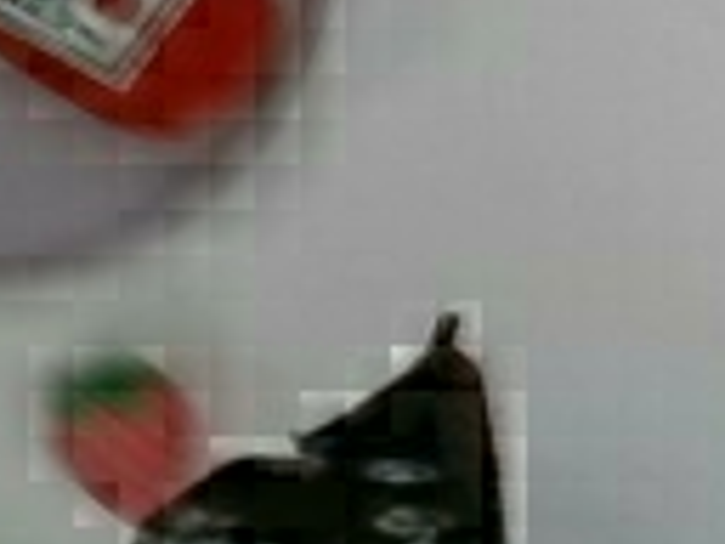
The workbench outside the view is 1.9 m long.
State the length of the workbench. 1.9 m
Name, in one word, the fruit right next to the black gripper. Strawberry
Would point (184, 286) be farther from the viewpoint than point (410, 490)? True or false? true
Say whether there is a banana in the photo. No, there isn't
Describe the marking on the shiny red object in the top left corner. A pale label with a dark border
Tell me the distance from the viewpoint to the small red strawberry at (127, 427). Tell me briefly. About 58.9 cm from the camera.
